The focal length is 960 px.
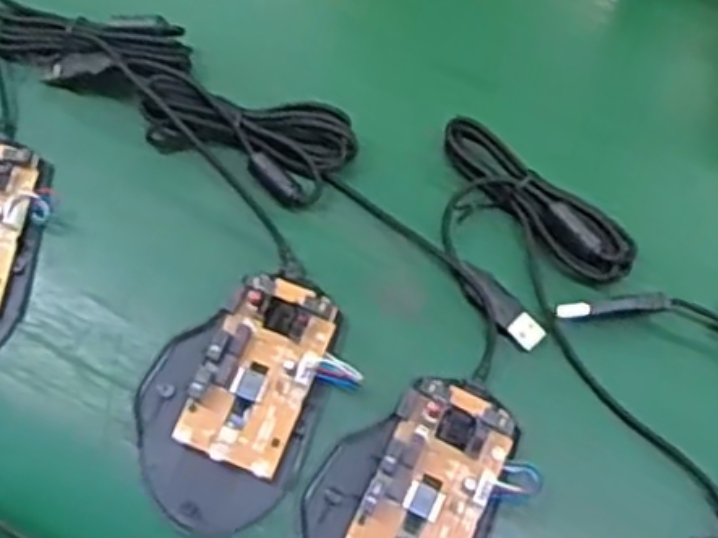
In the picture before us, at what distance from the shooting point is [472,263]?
42.3 cm

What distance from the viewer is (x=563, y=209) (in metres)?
0.418

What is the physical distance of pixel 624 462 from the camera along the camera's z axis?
0.404 m

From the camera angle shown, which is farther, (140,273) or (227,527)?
(140,273)

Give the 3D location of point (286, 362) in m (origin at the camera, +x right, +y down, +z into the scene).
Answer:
(-0.031, 0.038, 0.407)

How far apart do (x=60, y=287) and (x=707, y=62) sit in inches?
14.17

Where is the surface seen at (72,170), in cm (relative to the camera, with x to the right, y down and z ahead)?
(-13.6, -4.7, 44.9)

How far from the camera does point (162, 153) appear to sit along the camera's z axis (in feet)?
1.458

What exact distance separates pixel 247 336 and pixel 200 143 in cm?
9.5

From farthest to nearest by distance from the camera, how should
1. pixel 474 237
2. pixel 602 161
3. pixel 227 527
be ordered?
pixel 602 161
pixel 474 237
pixel 227 527

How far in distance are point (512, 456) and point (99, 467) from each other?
0.557 ft

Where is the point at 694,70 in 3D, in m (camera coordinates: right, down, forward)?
(0.186, -0.111, 0.529)

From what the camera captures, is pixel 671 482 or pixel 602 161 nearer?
pixel 671 482

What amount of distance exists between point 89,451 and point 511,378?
0.178 meters

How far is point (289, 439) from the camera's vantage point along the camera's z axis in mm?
401

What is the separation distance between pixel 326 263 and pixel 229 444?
89 mm

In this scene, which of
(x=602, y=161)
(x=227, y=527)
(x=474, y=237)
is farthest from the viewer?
(x=602, y=161)

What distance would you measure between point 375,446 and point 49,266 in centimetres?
16.8

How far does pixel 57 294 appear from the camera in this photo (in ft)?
1.408

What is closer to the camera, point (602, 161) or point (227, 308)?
point (227, 308)

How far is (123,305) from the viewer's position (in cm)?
42.8

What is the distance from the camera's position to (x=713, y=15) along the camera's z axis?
1.672 ft

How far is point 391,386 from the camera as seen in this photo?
410mm
